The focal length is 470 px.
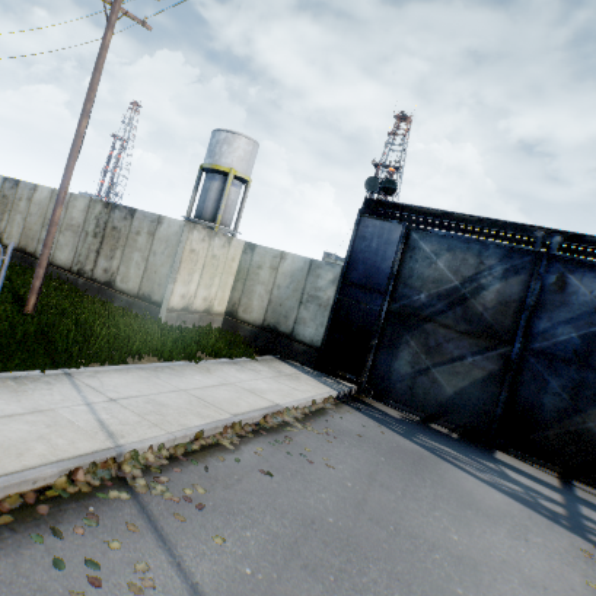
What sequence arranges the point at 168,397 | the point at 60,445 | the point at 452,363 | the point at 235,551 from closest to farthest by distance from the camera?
the point at 235,551 → the point at 60,445 → the point at 168,397 → the point at 452,363

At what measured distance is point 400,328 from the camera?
1514 cm

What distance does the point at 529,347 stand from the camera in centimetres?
1364

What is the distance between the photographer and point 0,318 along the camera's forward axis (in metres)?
10.6

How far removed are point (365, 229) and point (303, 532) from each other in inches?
433

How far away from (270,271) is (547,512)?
10576 millimetres

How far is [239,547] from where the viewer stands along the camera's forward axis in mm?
5576

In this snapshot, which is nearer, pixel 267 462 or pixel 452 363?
pixel 267 462

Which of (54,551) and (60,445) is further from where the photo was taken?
(60,445)

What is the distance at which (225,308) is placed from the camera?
58.4 ft

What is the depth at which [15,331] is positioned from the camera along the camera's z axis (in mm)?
9912

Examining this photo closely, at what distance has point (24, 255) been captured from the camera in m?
18.3

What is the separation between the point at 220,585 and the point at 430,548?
11.2 ft

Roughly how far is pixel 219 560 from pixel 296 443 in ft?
13.8

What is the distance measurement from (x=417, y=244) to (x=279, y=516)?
415 inches

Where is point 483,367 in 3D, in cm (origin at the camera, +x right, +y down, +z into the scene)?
(523, 192, 1408)

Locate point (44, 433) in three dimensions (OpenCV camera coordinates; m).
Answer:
(-3.40, 1.79, 6.19)

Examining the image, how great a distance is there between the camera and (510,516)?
30.1ft

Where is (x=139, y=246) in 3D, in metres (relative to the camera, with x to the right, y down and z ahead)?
(-5.52, -1.79, 15.64)

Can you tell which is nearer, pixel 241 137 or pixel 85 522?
pixel 85 522

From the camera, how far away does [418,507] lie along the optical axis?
825cm

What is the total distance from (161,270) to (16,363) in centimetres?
701

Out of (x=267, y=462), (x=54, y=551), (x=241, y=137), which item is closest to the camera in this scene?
(x=54, y=551)
